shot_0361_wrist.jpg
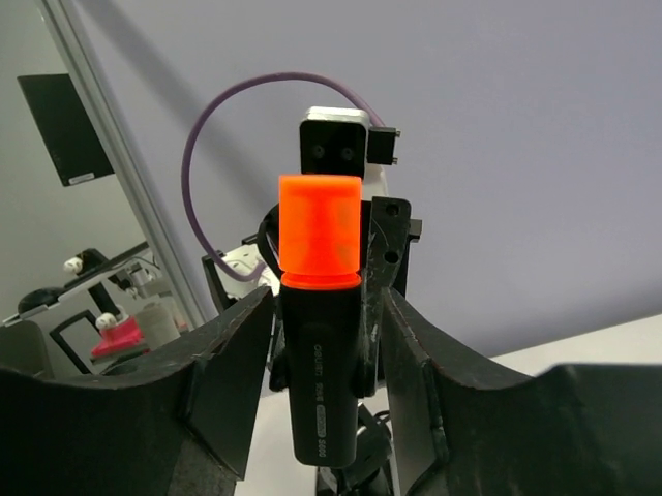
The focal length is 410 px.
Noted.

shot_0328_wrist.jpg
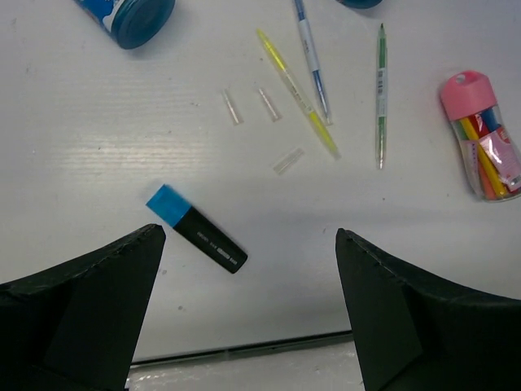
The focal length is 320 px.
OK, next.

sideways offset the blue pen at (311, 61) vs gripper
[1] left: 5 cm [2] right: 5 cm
[2] right: 5 cm
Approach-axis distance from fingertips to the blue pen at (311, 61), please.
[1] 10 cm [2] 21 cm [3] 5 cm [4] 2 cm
[2] 21 cm
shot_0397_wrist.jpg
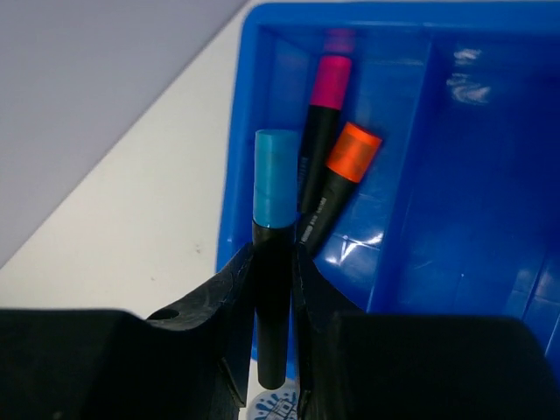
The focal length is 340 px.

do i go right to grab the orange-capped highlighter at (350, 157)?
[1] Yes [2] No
[1] Yes
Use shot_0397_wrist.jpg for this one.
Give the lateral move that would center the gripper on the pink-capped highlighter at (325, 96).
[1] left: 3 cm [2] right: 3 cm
[2] right: 3 cm
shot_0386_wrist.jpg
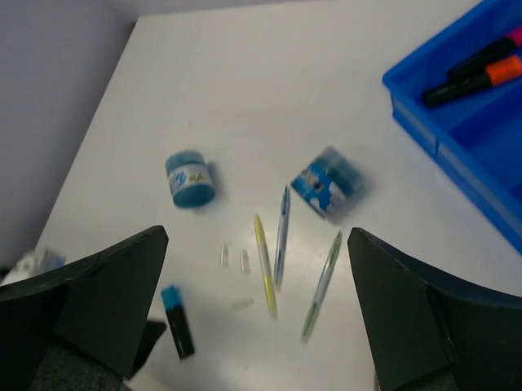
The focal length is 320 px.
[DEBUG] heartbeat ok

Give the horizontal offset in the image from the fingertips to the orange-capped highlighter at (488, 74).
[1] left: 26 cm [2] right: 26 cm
[2] right: 26 cm
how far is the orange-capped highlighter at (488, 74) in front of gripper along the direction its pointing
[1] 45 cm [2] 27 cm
[2] 27 cm
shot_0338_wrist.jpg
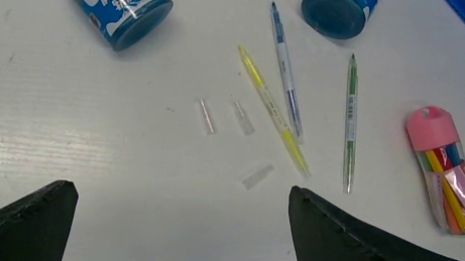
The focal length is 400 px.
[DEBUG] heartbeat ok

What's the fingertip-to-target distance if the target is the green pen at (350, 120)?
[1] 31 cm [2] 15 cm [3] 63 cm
[1] 31 cm
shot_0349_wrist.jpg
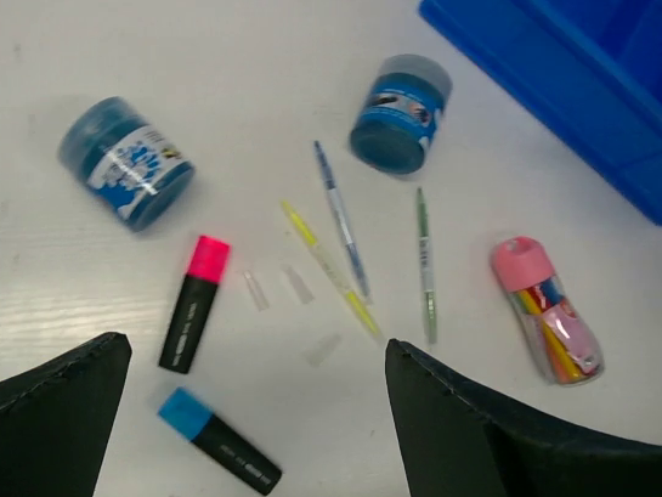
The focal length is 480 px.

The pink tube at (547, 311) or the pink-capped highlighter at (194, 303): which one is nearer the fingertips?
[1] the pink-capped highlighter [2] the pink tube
[1] the pink-capped highlighter
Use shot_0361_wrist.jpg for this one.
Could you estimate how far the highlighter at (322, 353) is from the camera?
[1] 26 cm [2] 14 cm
[2] 14 cm
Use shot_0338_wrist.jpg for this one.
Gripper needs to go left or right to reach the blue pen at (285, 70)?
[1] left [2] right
[2] right
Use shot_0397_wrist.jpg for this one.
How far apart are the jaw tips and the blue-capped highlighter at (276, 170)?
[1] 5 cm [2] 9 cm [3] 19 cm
[1] 5 cm
